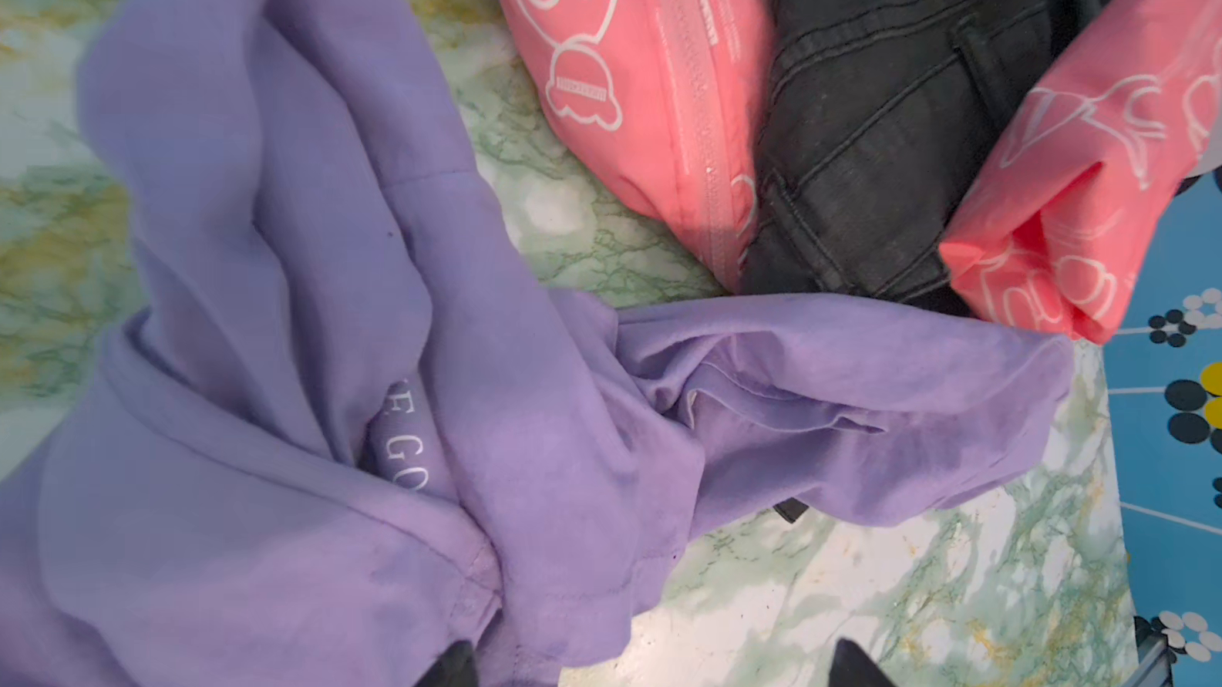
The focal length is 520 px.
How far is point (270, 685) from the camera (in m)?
0.130
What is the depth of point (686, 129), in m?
0.212
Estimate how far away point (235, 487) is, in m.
0.108
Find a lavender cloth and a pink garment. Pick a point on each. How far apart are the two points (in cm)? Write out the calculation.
Lavender cloth: pixel (158, 633), depth ≈ 11.7 cm
Pink garment: pixel (1104, 142), depth ≈ 17.2 cm
Offset in the image plane ≈ 29.1 cm
Depth offset = 17.2 - 11.7 = 5.5 cm
Straight-line distance = sqrt(offset in the image plane^2 + depth offset^2) = sqrt(29.1^2 + 5.5^2) = 29.6 cm
